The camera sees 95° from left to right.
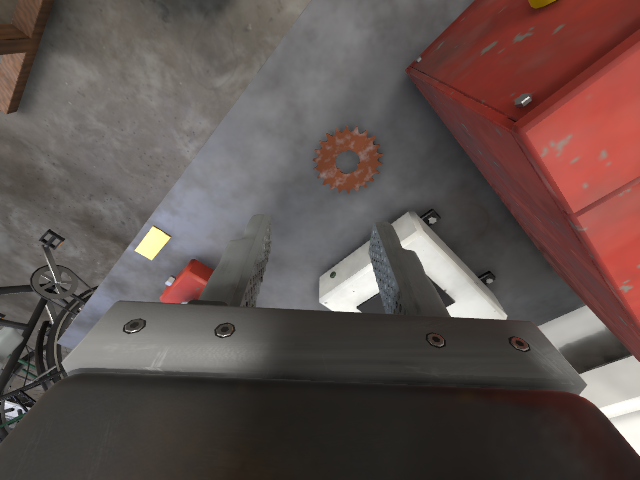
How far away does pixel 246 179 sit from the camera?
1.386 feet

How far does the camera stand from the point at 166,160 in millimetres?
1324

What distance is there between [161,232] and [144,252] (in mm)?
59

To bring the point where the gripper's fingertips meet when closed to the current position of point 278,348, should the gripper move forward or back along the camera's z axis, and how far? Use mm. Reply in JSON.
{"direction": "back", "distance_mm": 98}

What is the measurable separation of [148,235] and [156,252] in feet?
0.116

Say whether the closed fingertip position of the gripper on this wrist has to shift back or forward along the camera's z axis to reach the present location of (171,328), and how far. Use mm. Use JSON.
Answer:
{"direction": "back", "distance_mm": 95}

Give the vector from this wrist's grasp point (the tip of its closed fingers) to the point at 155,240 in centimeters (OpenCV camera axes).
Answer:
(-27.1, 0.4, 32.0)

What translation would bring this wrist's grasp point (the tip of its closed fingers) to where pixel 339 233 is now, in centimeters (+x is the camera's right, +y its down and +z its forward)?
(3.1, -0.7, 31.3)

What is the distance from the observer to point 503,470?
47 mm

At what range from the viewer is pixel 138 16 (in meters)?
1.017

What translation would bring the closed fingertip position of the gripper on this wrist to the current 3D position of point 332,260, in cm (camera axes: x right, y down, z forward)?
(2.1, 3.9, 34.7)

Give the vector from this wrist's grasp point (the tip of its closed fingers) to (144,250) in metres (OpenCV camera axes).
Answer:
(-0.297, 0.021, 0.333)

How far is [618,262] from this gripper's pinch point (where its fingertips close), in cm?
18.3

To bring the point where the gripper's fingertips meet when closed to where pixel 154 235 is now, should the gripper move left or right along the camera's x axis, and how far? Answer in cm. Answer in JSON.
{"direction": "left", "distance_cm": 27.0}

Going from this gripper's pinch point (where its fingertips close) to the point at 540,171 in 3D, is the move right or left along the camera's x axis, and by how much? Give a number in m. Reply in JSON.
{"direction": "right", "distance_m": 0.111}

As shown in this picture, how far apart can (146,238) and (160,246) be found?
2.4cm

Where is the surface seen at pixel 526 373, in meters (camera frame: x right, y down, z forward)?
(0.045, 0.029, 0.065)

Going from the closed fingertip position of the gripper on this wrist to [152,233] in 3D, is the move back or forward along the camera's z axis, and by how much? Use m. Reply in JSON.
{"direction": "forward", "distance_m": 0.312}

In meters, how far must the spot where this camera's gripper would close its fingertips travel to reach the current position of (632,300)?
0.219

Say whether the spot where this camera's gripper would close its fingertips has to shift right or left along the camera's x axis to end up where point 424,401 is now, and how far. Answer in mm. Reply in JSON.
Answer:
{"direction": "right", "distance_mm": 19}
